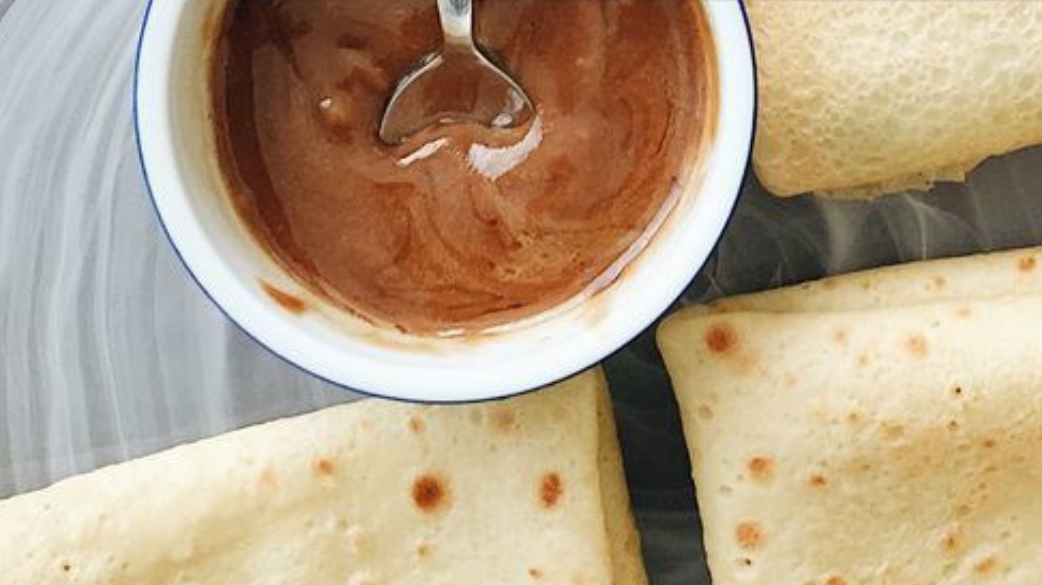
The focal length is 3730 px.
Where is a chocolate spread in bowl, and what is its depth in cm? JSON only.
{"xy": [462, 181], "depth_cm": 53.0}
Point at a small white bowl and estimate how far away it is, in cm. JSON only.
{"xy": [266, 275], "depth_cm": 51.0}
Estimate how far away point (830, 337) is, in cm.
53.4
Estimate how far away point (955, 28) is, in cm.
53.1
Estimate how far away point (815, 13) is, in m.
0.530
